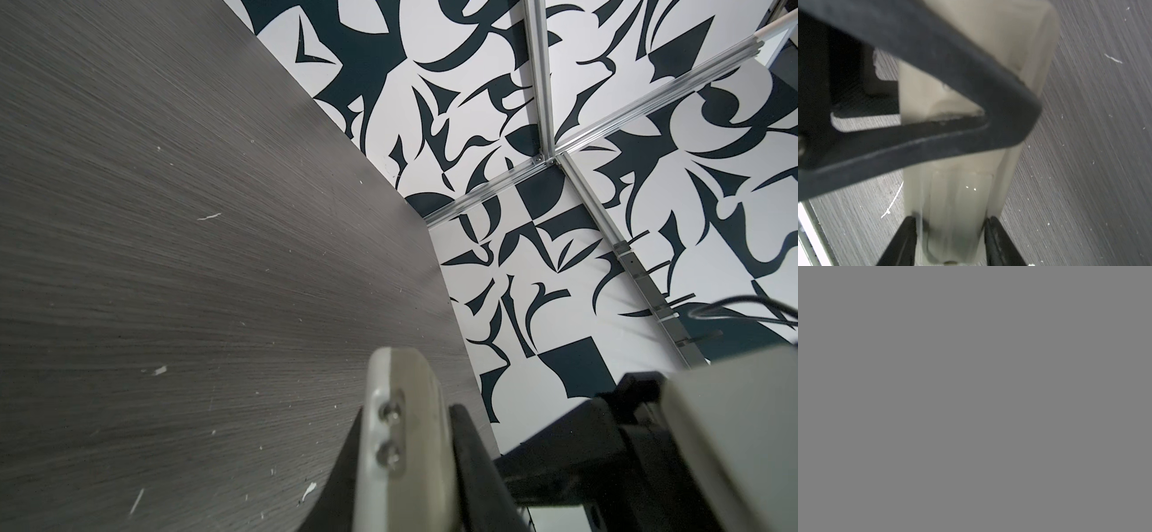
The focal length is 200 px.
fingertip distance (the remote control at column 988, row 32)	0.08 meters
